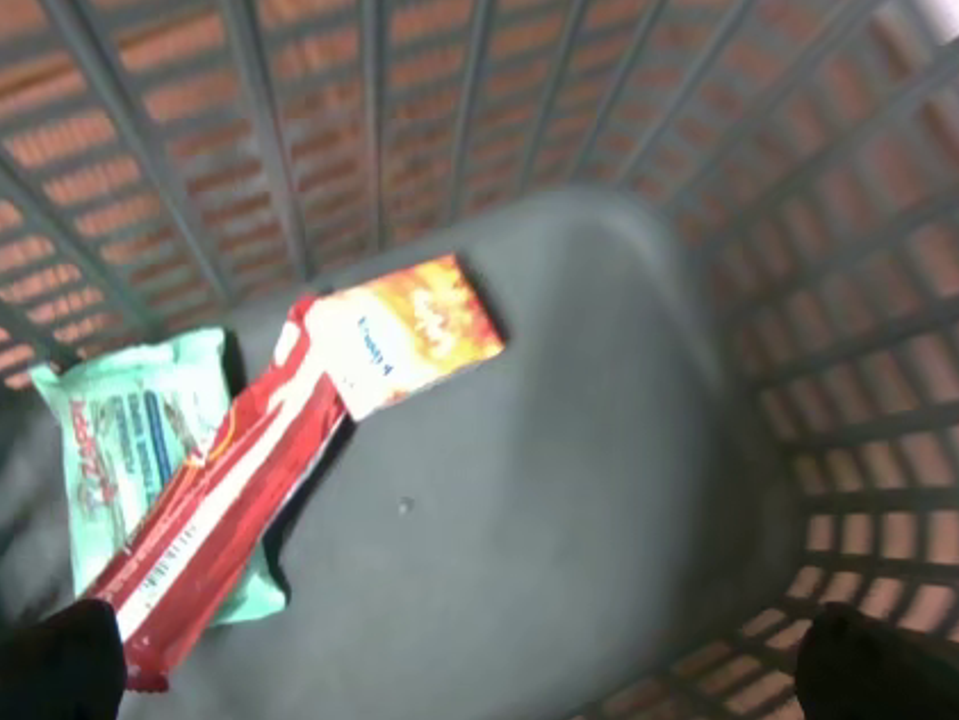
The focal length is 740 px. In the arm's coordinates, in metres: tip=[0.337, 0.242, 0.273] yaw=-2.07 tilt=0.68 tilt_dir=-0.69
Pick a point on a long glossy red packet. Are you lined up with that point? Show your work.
Long glossy red packet: pixel (215, 520)
Spot straight below the gripper: (369, 569)
Gap right in the image ≈ -0.063 m
Gap up in the image ≈ 0.020 m
Image right, in the arm's axes = (cos(yaw), sin(yaw)) = (cos(-2.07), sin(-2.07)) = (-0.479, -0.878)
Image up, in the arm's axes = (-sin(yaw), cos(yaw)) = (0.878, -0.479)
Move = gap right · image right + gap up · image up = -0.063 · (-0.479, -0.878) + 0.020 · (0.878, -0.479) = (0.048, 0.046) m
Goal = tip + move = (0.337, 0.242) + (0.048, 0.046) = (0.385, 0.288) m
Distance to move = √(0.048² + 0.046²) = 0.066 m
Lined up (within 0.02 m)? 0.066 ≥ 0.02, so no
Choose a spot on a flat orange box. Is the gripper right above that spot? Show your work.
Flat orange box: pixel (404, 336)
Spot straight below the gripper: (369, 569)
Gap right in the image ≈ 0.010 m
Gap up in the image ≈ 0.099 m
Image right, in the arm's axes = (cos(yaw), sin(yaw)) = (cos(-2.07), sin(-2.07)) = (-0.479, -0.878)
Image up, in the arm's axes = (-sin(yaw), cos(yaw)) = (0.878, -0.479)
Move = gap right · image right + gap up · image up = 0.010 · (-0.479, -0.878) + 0.099 · (0.878, -0.479) = (0.082, -0.056) m
Goal = tip + move = (0.337, 0.242) + (0.082, -0.056) = (0.419, 0.186) m
Distance to move = √(0.082² + (-0.056)²) = 0.099 m
Lined up (within 0.02 m)? 0.099 ≥ 0.02, so no
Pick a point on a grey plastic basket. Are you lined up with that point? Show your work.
Grey plastic basket: pixel (862, 315)
Spot straight below the gripper: (369, 569)
Gap right in the image ≈ 0.184 m
Gap up in the image ≈ 0.101 m
Image right, in the arm's axes = (cos(yaw), sin(yaw)) = (cos(-2.07), sin(-2.07)) = (-0.479, -0.878)
Image up, in the arm's axes = (-sin(yaw), cos(yaw)) = (0.878, -0.479)
Move = gap right · image right + gap up · image up = 0.184 · (-0.479, -0.878) + 0.101 · (0.878, -0.479) = (0.001, -0.210) m
Goal = tip + move = (0.337, 0.242) + (0.001, -0.210) = (0.338, 0.032) m
Distance to move = √(0.001² + (-0.210)²) = 0.210 m
Lined up (within 0.02 m)? 0.210 ≥ 0.02, so no
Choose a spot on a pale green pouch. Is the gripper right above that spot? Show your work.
Pale green pouch: pixel (144, 429)
Spot straight below the gripper: (369, 569)
Gap right in the image ≈ -0.097 m
Gap up in the image ≈ 0.057 m
Image right, in the arm's axes = (cos(yaw), sin(yaw)) = (cos(-2.07), sin(-2.07)) = (-0.479, -0.878)
Image up, in the arm's axes = (-sin(yaw), cos(yaw)) = (0.878, -0.479)
Move = gap right · image right + gap up · image up = -0.097 · (-0.479, -0.878) + 0.057 · (0.878, -0.479) = (0.097, 0.058) m
Goal = tip + move = (0.337, 0.242) + (0.097, 0.058) = (0.434, 0.300) m
Distance to move = √(0.097² + 0.058²) = 0.113 m
Lined up (within 0.02 m)? 0.113 ≥ 0.02, so no
